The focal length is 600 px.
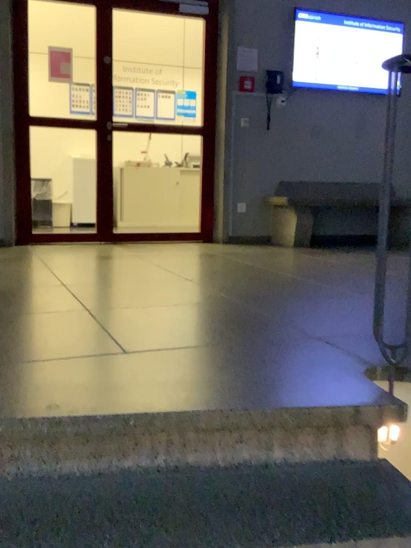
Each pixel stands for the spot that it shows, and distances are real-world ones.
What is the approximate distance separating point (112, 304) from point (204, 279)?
905 millimetres

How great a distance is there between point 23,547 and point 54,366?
2.18 feet

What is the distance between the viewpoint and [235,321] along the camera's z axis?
2.46 meters

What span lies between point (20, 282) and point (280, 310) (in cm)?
150

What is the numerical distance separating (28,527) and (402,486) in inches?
35.2

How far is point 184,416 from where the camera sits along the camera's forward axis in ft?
4.91

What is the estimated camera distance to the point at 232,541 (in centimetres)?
125

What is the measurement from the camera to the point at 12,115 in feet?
15.9

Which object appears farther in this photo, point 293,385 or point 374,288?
point 374,288

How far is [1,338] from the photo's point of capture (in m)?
2.12

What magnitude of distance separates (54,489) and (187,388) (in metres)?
0.43

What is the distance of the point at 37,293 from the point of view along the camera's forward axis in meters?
2.96

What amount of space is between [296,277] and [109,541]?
260 cm

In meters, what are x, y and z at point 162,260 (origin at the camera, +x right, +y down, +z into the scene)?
(-0.32, -0.10, 4.48)

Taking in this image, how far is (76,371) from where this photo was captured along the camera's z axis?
1.75m

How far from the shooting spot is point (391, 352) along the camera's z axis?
170cm

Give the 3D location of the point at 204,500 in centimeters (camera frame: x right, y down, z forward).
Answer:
(0, 53, 141)

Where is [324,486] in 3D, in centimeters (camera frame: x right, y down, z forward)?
(29, 52, 149)

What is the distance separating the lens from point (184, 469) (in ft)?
4.98
